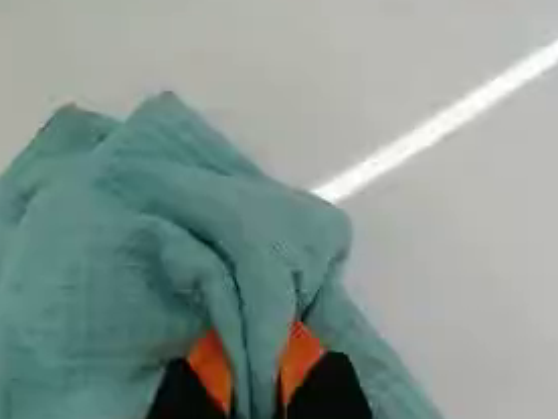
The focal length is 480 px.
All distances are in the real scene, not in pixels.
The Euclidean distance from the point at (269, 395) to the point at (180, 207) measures 3 inches.
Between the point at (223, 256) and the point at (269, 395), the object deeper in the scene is the point at (223, 256).
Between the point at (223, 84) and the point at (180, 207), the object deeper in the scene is the point at (223, 84).
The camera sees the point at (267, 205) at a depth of 7 inches.
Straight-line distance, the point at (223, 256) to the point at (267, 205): 1 inch.
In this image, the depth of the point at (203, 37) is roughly 11 inches.
